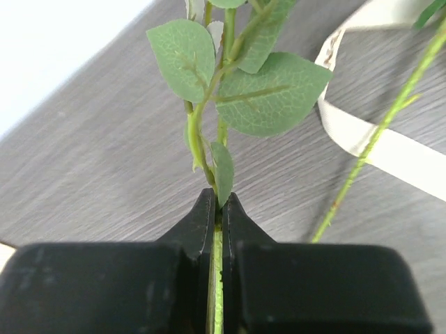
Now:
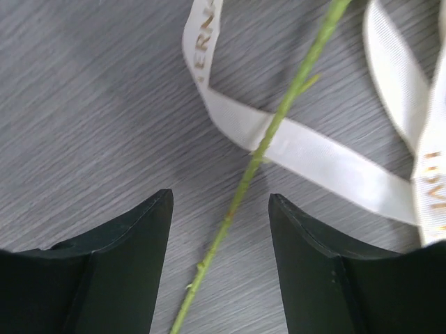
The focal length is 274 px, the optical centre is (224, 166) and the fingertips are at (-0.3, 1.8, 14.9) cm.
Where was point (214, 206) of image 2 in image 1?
[320, 200]
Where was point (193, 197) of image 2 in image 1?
[303, 192]
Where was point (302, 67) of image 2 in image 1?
[403, 89]
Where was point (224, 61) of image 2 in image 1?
[337, 86]
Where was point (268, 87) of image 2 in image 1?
[373, 105]
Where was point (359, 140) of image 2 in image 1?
out of view
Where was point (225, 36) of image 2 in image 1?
[339, 68]
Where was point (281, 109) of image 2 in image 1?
[383, 122]
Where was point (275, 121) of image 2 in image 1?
[378, 131]
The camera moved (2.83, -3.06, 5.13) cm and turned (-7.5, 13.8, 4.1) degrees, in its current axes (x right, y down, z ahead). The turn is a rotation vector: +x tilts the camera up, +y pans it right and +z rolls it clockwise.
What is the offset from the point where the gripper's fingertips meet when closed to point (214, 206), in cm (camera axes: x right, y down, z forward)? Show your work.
In image 1: (320, 200)
Lens distortion: small
With the camera's turn undone = (320, 200) rotated by (7.5, -13.8, -4.1) degrees = (251, 159)
Parallax in y = 159 - 206 = -47 px
Pixels from centre = 159 - 166 = -7 px
Depth = (focal length × move down - pixels from centre × move ahead) / parallax = (274 × (-3.06) - (-7) × 5.13) / (-47) = (-838.44 - (-35.91)) / (-47) = -802.53 / (-47) = 17.1 cm
Right of the camera = (x - centre x) × depth / focal length = (214 - 224) × 17.1 / 274 = -0.6 cm
Down from the camera = (y - centre y) × depth / focal length = (206 - 166) × 17.1 / 274 = 2.5 cm
From the fingertips = (right, down, depth) - fingertips = (-0.6, 2.5, 17.1) - (-0.3, 1.8, 14.9) = (-0.3, 0.7, 2.2) cm
Between the fingers? no
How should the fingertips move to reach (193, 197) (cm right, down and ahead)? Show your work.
In image 1: (303, 192)
Lens distortion: small
With the camera's turn undone = (303, 192) rotated by (7.5, -13.8, -4.1) degrees = (235, 152)
Parallax in y = 152 - 197 = -45 px
Pixels from centre = 152 - 166 = -14 px
Depth = (focal length × move down - pixels from centre × move ahead) / parallax = (274 × (-3.06) - (-14) × 5.13) / (-45) = (-838.44 - (-71.82)) / (-45) = -766.62 / (-45) = 17.0 cm
Right of the camera = (x - centre x) × depth / focal length = (193 - 224) × 17.0 / 274 = -1.9 cm
Down from the camera = (y - centre y) × depth / focal length = (197 - 166) × 17.0 / 274 = 1.9 cm
From the fingertips = (right, down, depth) - fingertips = (-1.9, 1.9, 17.0) - (-0.3, 1.8, 14.9) = (-1.6, 0.1, 2.1) cm
Between the fingers? maybe
